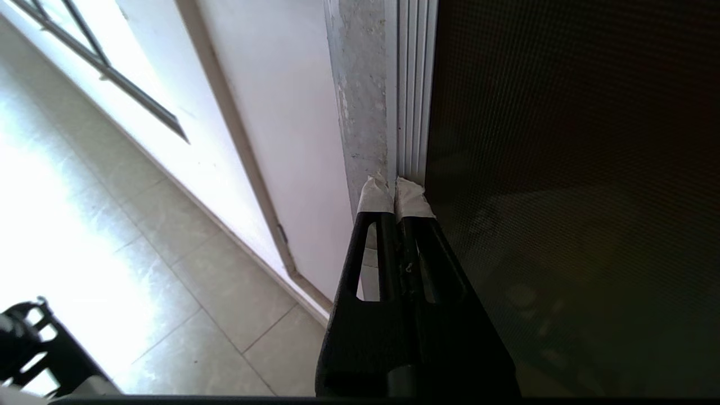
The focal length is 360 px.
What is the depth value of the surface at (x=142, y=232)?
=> Roughly 187.9 cm.
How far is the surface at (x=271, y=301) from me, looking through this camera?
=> Estimated at 154.1 cm.
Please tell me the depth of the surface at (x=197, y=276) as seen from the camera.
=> Somewhere near 166.3 cm.
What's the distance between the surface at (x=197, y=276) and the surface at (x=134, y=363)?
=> The distance is about 40.9 cm.
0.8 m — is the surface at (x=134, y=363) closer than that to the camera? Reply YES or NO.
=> NO.
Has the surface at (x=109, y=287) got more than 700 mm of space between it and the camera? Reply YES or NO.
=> YES.
